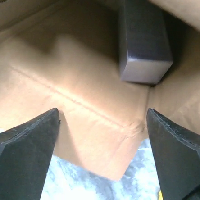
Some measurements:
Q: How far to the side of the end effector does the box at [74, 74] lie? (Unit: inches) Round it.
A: 1 to the left
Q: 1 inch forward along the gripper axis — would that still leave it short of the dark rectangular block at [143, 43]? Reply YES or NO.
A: YES.
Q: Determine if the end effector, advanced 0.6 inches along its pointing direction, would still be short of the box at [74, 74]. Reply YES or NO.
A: YES.
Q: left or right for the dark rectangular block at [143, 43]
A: right
